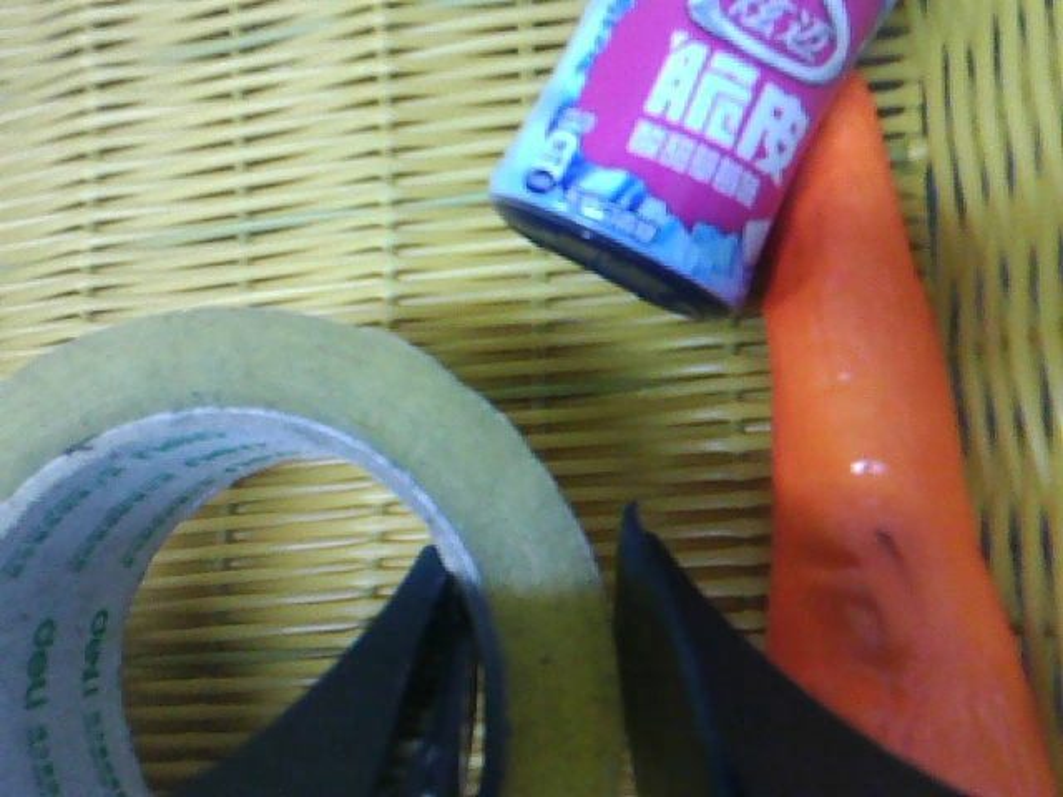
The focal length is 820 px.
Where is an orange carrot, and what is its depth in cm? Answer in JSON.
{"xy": [864, 500], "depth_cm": 12.2}
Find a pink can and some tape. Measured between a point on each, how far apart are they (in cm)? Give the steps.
Pink can: at (698, 135), depth ≈ 12.4 cm
Tape: at (334, 400), depth ≈ 9.8 cm
Offset across the image ≈ 6.3 cm
Depth offset = 12.4 - 9.8 = 2.6 cm
Straight-line distance = sqrt(offset across the image^2 + depth offset^2) = sqrt(6.3^2 + 2.6^2) = 6.8 cm
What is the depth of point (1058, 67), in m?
0.131
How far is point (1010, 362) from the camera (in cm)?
13.3
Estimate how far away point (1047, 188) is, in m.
0.130
